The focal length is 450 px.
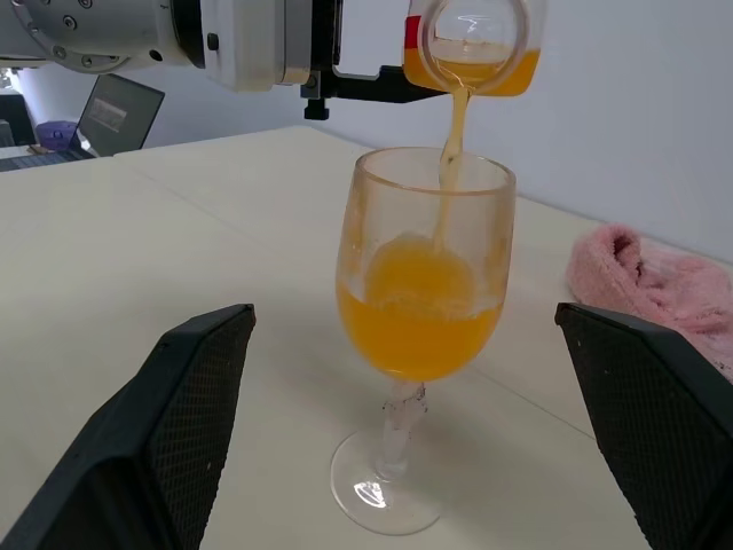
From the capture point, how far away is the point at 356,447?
263 millimetres

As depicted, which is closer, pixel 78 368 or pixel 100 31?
pixel 100 31

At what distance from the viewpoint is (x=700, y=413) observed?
61 millimetres

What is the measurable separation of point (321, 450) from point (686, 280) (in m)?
0.342

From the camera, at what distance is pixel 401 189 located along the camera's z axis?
6.21 inches

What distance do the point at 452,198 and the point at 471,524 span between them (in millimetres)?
173

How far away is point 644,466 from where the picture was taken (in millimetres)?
72

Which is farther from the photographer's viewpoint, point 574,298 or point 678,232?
point 678,232

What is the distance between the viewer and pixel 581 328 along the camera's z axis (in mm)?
94

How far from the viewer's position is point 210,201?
0.559 meters

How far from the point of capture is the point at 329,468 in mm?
250

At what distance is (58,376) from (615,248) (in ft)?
1.418

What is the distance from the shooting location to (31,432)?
0.830 feet

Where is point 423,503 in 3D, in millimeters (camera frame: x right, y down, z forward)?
(34, 122, 237)

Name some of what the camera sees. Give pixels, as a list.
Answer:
- drink (455, 120)

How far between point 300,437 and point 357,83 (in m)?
0.198

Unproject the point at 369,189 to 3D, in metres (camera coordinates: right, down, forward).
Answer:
(0.004, -0.031, 0.167)

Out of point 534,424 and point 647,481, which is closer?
point 647,481
